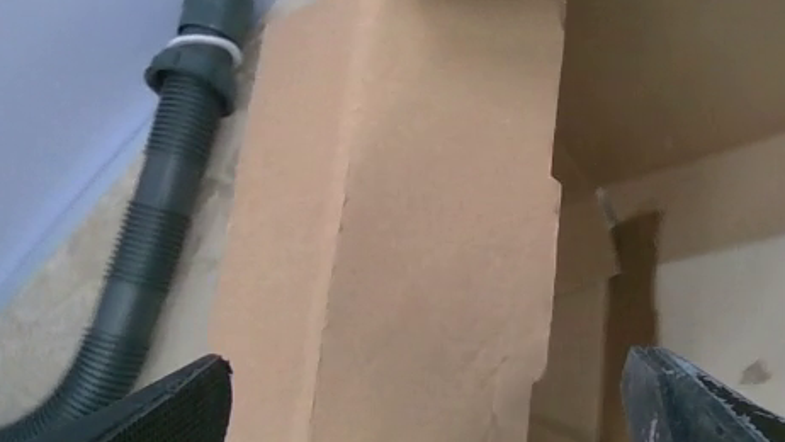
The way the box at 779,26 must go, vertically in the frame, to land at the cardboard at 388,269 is down.
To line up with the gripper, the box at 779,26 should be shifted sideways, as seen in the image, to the left.
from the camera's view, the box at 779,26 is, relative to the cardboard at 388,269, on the right.
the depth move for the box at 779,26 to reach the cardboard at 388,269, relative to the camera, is closer
